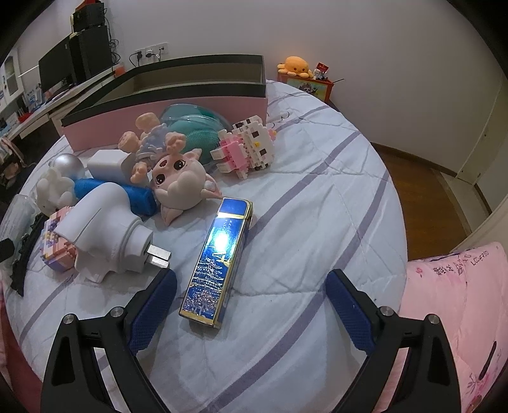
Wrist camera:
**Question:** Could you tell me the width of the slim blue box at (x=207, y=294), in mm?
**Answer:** approx. 21 mm

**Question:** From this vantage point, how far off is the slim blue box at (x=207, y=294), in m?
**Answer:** approx. 0.092 m

